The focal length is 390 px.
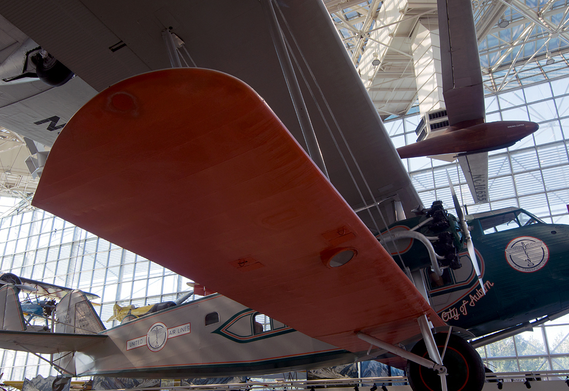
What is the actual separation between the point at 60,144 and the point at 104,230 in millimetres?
695

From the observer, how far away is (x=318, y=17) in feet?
14.2

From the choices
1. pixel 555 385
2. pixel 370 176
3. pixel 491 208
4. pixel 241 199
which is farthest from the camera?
pixel 491 208

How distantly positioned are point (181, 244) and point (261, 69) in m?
2.80

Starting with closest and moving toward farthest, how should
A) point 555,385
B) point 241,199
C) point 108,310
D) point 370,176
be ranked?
1. point 241,199
2. point 555,385
3. point 370,176
4. point 108,310

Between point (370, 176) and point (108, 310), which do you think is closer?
point (370, 176)

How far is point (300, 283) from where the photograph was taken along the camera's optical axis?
309 cm

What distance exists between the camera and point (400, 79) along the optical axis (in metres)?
20.9

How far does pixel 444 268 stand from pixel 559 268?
155cm

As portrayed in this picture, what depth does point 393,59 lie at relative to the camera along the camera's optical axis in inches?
762

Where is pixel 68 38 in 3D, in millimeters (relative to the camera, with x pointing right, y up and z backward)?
(-2132, 1544, -4037)

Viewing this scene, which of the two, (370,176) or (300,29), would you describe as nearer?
(300,29)

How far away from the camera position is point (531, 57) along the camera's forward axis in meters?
19.2

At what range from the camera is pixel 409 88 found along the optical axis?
21.6 metres

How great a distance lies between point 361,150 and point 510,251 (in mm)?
2578

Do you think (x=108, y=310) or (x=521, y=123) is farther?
(x=108, y=310)

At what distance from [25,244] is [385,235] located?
33.5 m

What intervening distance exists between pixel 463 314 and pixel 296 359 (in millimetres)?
2545

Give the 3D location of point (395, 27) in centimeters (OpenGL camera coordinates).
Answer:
(490, 734, -1707)

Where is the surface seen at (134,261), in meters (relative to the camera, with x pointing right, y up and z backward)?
(-9.66, -4.28, -25.40)

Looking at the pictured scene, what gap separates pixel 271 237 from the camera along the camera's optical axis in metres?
2.54

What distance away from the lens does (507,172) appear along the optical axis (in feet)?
60.0

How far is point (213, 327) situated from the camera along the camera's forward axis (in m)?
6.70
